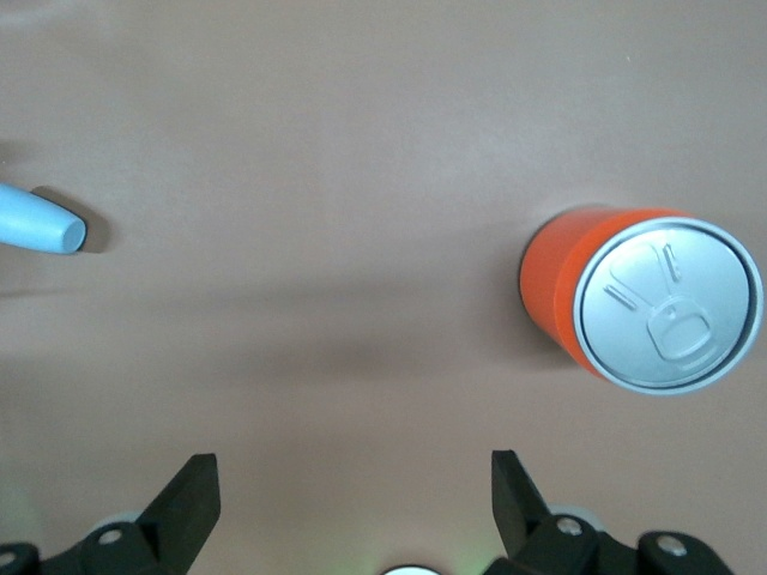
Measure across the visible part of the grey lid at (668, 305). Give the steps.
True size ≈ 16.4 cm
Opposite edges: (668, 218), (668, 393)
Size in the image = 393 - 218 = 175 px
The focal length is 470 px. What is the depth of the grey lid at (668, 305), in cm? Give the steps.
Depth = focal length × true size / size in the image = 470 × 16.4 / 175 = 44.0 cm
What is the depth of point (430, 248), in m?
0.621
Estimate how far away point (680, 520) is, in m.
0.659
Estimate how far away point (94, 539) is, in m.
0.101
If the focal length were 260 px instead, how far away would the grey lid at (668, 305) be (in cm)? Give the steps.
Depth = focal length × true size / size in the image = 260 × 16.4 / 175 = 24.4 cm
